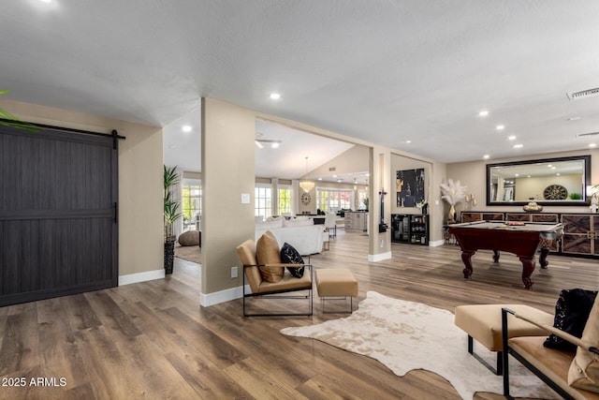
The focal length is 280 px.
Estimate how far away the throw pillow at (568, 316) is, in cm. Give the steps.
Edge pixels: (581, 288), (557, 350)
True span ≈ 35.8 cm
Span in pixels = √((581 − 557)² + (350 − 288)²) = 66 px
Distance = focal length × true span / span in pixels = 280 × 35.8 / 66 = 151.9 cm
